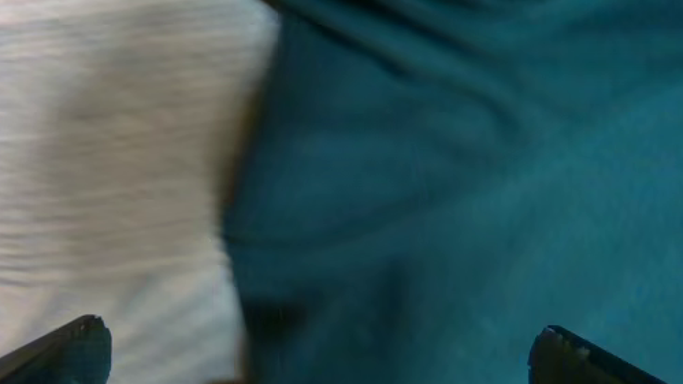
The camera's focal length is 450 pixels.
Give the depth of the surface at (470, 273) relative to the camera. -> 6.5 inches
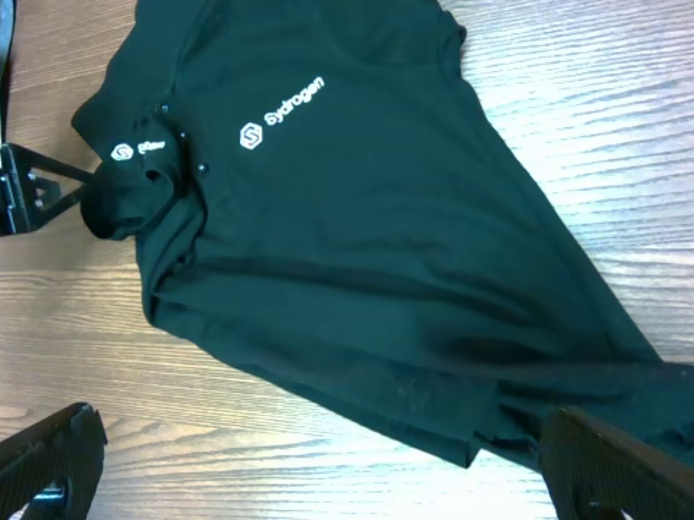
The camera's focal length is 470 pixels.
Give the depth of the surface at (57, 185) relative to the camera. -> 16.9 inches
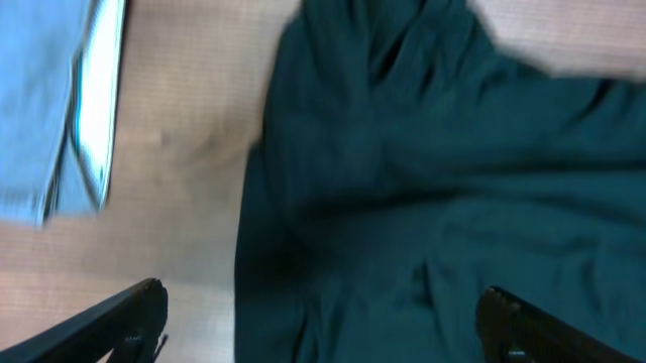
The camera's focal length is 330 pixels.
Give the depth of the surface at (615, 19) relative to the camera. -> 9.5 inches
